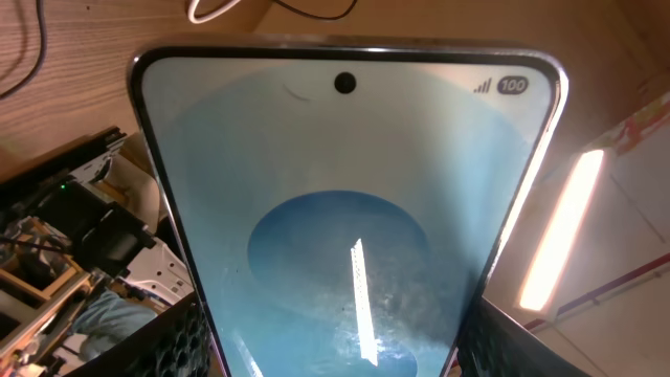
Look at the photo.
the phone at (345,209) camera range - 0.068 m.
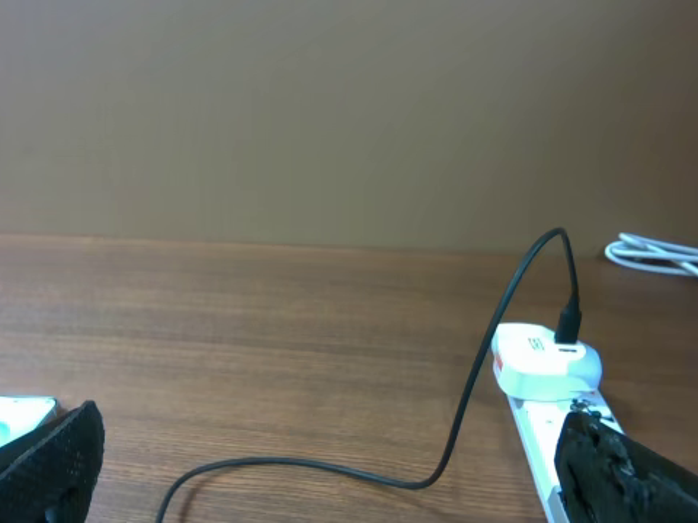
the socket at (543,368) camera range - 0.333 m.
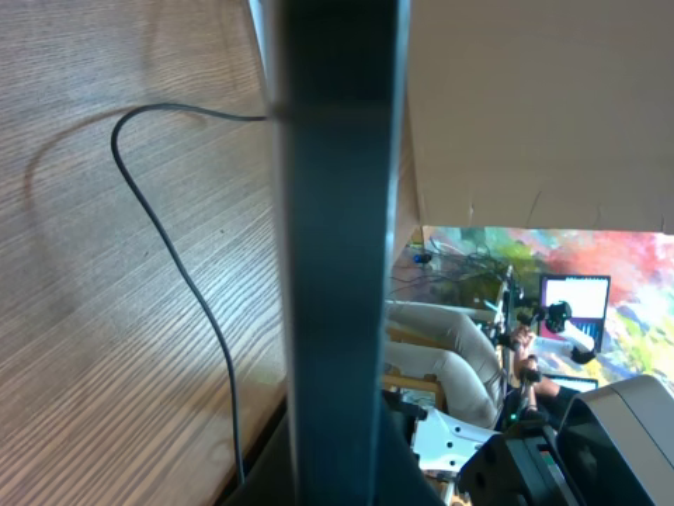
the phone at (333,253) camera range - 0.049 m.
